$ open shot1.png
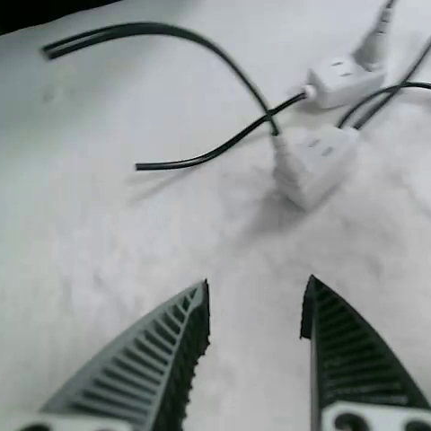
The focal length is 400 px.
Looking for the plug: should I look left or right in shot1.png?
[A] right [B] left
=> [A] right
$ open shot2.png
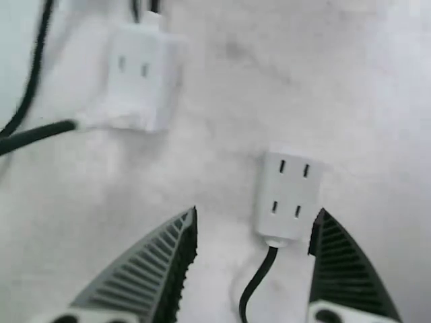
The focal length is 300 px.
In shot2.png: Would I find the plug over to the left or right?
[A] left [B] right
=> [B] right
